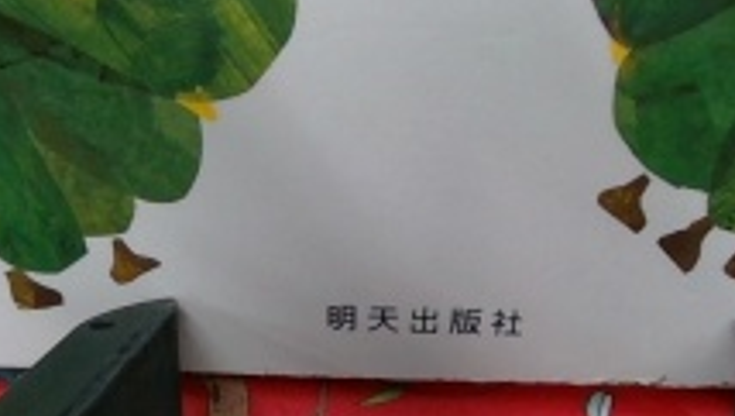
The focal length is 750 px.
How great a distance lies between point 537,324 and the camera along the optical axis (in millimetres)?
87

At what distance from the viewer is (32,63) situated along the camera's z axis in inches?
3.11

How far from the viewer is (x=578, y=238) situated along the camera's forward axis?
84mm

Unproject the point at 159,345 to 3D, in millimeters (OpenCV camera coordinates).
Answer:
(-23, 15, 81)

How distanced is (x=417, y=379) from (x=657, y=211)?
0.038 meters

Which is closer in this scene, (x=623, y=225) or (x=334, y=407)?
(x=623, y=225)

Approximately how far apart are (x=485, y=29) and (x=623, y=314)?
1.45 inches

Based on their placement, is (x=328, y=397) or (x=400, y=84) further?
(x=328, y=397)

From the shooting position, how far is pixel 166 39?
0.078 metres

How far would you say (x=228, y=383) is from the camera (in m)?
0.107

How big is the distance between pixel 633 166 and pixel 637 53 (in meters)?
0.012

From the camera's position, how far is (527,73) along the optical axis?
7.7cm

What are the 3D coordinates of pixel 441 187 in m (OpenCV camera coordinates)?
(0.008, -0.002, 0.082)

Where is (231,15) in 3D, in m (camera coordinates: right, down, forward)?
(-0.013, -0.019, 0.076)

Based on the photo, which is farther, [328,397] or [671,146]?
[328,397]

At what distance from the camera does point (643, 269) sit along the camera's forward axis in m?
0.085

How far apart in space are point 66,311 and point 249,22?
0.135 feet

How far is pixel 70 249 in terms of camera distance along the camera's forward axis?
87 mm

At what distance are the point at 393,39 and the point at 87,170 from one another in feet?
0.118

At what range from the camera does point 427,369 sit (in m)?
0.093
